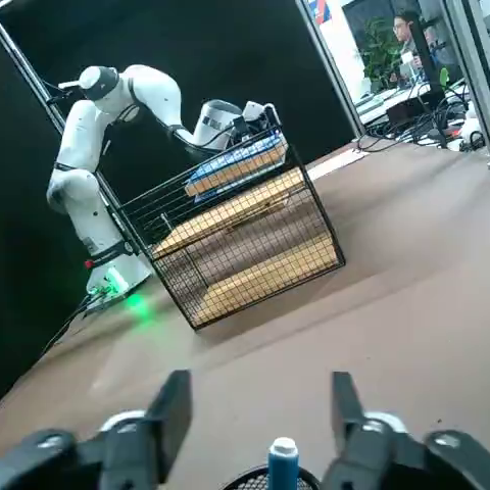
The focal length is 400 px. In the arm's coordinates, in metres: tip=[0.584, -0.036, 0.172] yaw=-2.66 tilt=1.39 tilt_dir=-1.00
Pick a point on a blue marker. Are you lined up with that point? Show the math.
Blue marker: pixel (283, 452)
Where the gripper would land, going straight down: (301, 447)
Gap right in the picture ≈ -0.007 m
Gap up in the picture ≈ -0.002 m
Picture right, in the arm's axes = (cos(yaw), sin(yaw)) = (cos(-2.66), sin(-2.66)) = (-0.886, -0.463)
Picture up, in the arm's axes = (-sin(yaw), cos(yaw)) = (0.463, -0.886)
Move = gap right × picture right + gap up × picture up = -0.007 × (-0.886, -0.463) + (-0.002) × (0.463, -0.886) = (0.005, 0.005) m
Goal = tip + move = (0.584, -0.036) + (0.005, 0.005) = (0.589, -0.031) m
Distance to move = √(0.005² + 0.005²) = 0.007 m
Lined up (within 0.02 m)? 0.007 < 0.02, so yes
